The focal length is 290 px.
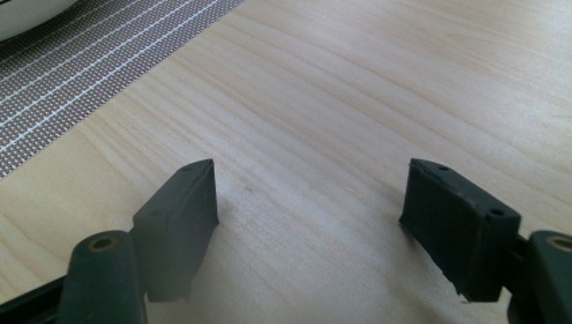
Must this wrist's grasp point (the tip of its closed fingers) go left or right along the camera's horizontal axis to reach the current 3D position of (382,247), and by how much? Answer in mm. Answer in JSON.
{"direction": "right", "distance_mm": 24}

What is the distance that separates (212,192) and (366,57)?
0.106 meters

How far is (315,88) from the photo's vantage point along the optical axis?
0.448ft

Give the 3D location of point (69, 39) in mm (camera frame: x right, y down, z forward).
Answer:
(-114, -65, 154)

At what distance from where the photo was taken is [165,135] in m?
0.123

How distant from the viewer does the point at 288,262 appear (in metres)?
0.098

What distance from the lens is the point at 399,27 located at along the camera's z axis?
0.158 meters

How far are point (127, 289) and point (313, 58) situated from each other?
0.129 m

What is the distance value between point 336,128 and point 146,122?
8.2 centimetres

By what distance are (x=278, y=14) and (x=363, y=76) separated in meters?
0.064

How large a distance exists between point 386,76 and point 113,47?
13.9cm

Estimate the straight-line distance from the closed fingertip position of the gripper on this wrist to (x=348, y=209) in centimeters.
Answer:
1.8

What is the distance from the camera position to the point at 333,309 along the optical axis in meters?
0.091

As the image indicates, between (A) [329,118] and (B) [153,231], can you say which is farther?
(A) [329,118]

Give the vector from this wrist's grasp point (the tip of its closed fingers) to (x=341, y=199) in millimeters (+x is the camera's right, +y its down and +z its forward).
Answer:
(12, 6, -3)

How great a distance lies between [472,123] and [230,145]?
105mm

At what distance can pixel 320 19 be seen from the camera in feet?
0.530

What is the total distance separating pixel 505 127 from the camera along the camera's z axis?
12.5 centimetres

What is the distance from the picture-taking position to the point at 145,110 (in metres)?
0.130

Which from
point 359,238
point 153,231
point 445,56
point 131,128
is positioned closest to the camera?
point 153,231

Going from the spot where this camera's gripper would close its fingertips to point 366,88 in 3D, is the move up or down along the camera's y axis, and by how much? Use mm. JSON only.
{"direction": "up", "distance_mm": 42}

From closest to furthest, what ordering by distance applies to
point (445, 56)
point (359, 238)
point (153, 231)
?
1. point (153, 231)
2. point (359, 238)
3. point (445, 56)

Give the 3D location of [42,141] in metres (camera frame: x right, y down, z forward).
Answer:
(-0.102, -0.009, 0.122)

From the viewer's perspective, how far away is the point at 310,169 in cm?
11.5

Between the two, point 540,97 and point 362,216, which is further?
point 540,97

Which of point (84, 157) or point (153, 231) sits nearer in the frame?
point (153, 231)

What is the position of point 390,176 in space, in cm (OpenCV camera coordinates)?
(4.1, 0.6, 11.4)
